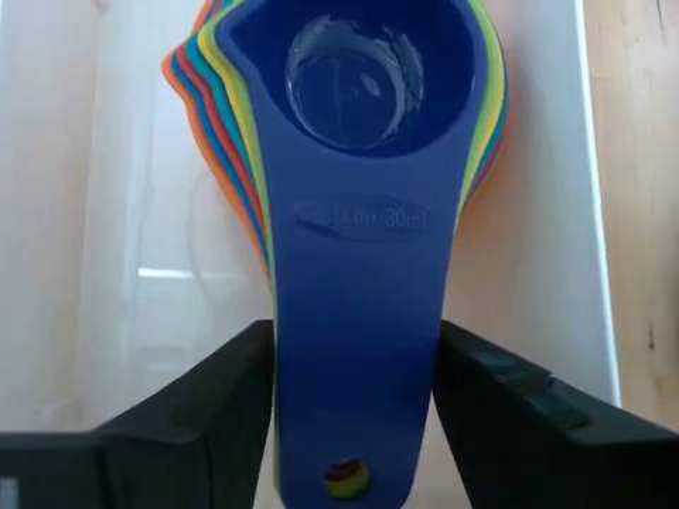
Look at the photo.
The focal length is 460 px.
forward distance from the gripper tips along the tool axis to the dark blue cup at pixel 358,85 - 2.6 centimeters.
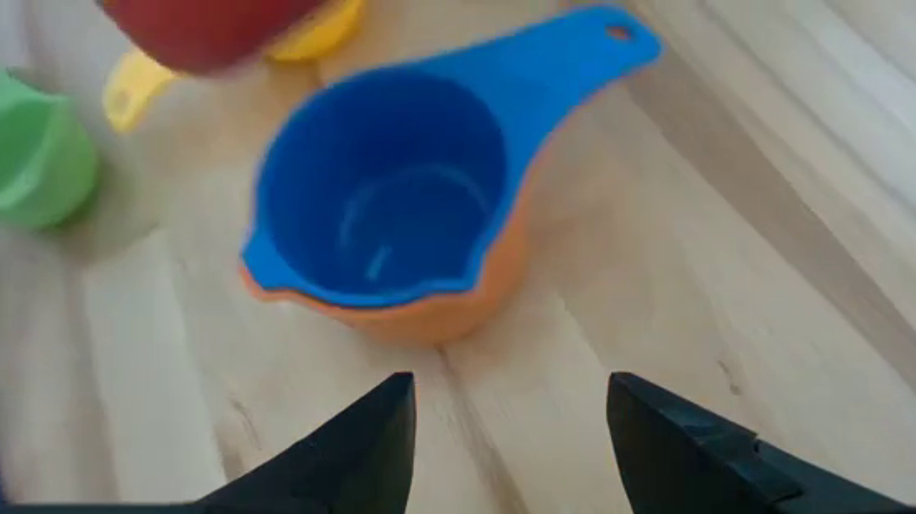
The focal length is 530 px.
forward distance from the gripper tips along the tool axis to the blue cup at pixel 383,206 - 11.8 centimeters.
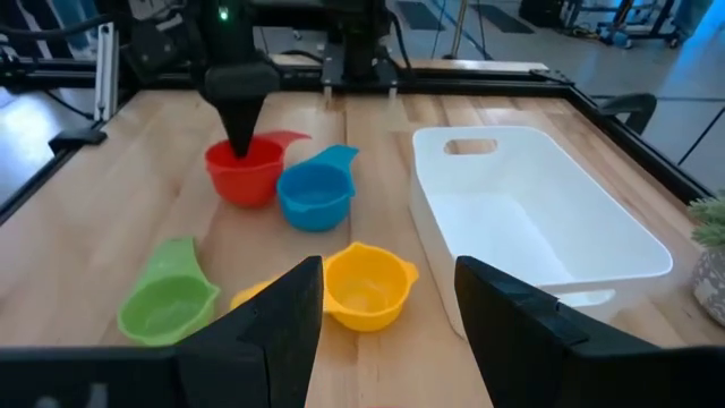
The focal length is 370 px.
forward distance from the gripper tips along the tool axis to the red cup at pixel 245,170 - 24.9 centimeters.
